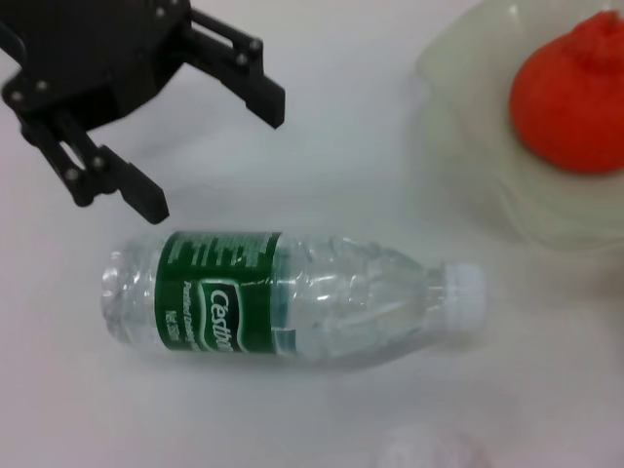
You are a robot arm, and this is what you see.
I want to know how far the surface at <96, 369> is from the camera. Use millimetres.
I'd estimate 307 millimetres.

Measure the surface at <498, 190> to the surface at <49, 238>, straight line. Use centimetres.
It comes to 26.9 centimetres.

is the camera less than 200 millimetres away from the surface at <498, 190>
no

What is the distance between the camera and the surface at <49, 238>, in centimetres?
36.3 centimetres, roughly.

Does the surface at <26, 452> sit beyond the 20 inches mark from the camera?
no

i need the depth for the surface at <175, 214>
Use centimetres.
36.3 centimetres, roughly.

